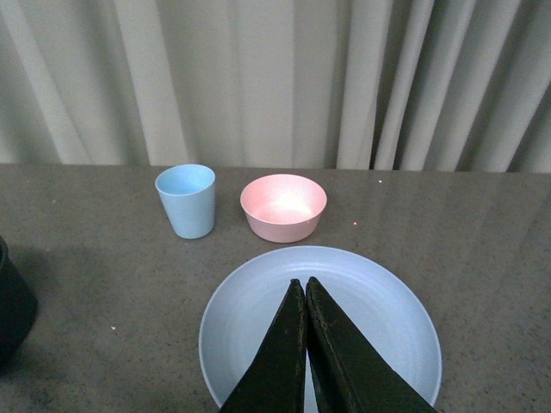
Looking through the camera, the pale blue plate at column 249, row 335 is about 0.343 meters away.
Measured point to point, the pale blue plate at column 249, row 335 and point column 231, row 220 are 0.203 meters apart.
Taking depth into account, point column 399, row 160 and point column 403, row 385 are 0.628 meters apart.
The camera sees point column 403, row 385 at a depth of 0.061 meters.
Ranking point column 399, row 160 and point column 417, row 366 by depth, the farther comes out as point column 399, row 160.
